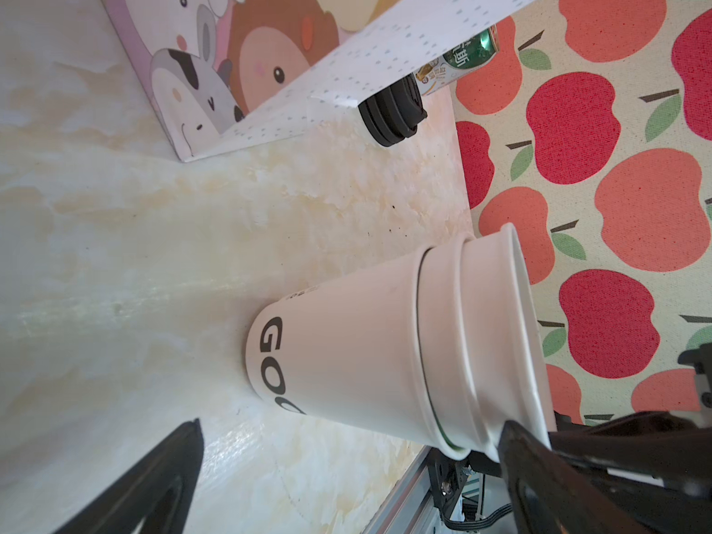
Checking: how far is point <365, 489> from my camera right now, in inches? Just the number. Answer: 10.1
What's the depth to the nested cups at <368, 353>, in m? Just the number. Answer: 0.122
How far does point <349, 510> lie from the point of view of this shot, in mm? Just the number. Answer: 238
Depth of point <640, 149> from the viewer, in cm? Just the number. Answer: 52.0
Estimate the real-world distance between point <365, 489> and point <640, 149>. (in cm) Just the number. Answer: 64.4
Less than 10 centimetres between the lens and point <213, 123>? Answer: No.
